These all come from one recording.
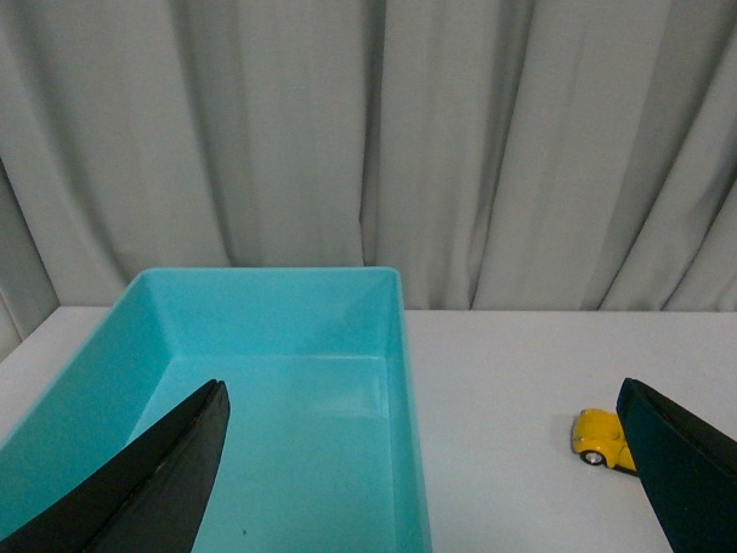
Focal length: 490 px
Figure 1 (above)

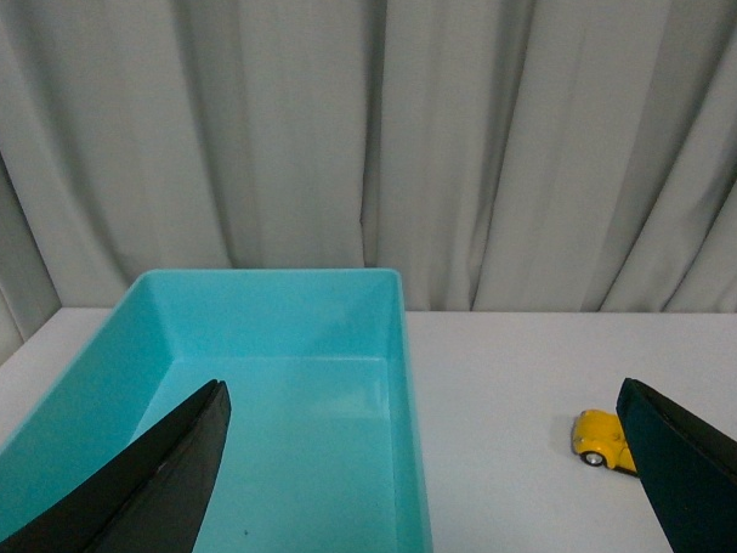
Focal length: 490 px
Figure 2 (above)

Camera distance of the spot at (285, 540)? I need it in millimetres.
Approximately 330 mm.

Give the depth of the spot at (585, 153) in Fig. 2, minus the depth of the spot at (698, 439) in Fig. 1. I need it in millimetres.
367 mm.

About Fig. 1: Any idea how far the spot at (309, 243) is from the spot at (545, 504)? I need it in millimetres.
Approximately 322 mm.

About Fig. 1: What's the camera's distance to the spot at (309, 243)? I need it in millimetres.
Approximately 511 mm.

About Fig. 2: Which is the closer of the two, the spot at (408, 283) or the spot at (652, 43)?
The spot at (652, 43).

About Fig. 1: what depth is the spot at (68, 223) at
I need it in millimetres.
Approximately 507 mm.

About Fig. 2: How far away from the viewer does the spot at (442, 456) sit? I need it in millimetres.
Approximately 395 mm.

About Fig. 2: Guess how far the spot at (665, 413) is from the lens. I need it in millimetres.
Approximately 86 mm.

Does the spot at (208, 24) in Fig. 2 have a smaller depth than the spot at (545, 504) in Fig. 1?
No.

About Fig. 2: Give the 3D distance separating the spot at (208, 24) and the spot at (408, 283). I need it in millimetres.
Approximately 315 mm.

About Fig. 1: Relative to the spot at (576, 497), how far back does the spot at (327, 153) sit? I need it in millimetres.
Approximately 92 mm.

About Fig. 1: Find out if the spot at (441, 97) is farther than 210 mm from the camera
Yes.

